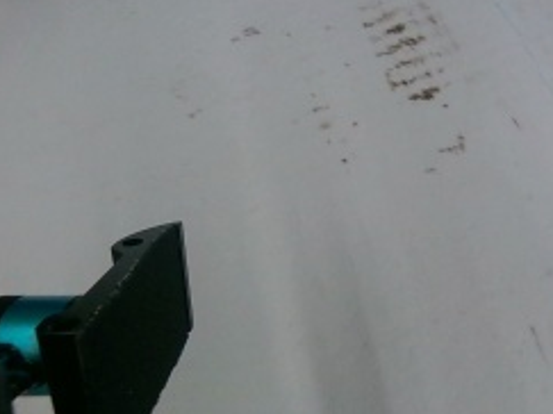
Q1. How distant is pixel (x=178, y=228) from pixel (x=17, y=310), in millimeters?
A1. 35 mm

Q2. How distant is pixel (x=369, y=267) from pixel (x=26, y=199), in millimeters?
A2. 170 mm

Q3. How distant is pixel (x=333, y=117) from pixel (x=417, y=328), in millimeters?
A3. 113 mm

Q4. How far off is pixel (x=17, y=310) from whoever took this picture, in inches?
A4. 3.1 in

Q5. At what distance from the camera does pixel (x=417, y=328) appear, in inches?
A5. 8.0 in

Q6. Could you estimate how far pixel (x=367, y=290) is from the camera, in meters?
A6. 0.213 m

